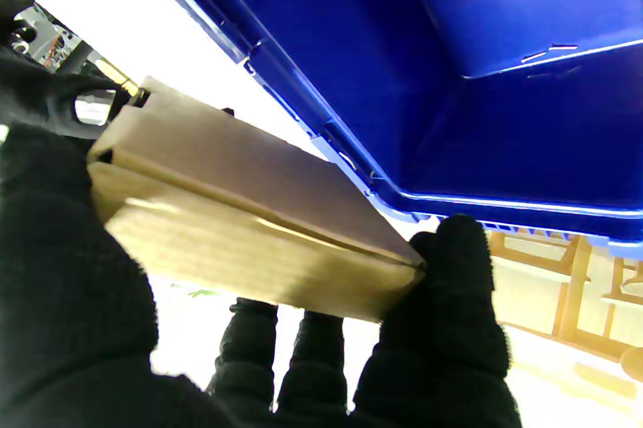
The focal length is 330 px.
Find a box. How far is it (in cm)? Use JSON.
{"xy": [241, 238], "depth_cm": 8.8}
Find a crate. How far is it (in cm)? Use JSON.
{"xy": [527, 118], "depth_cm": 24.1}
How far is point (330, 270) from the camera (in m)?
0.100
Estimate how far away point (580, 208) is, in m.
0.184
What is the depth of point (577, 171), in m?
0.196
